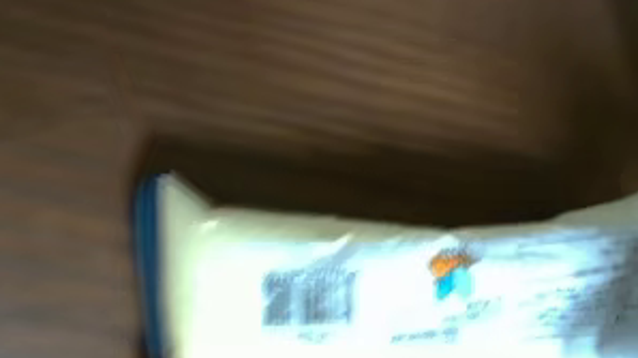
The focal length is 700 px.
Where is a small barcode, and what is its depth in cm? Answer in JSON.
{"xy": [309, 294], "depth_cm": 20.0}
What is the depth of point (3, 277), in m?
0.203
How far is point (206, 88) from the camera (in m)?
0.222
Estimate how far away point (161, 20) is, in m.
0.214
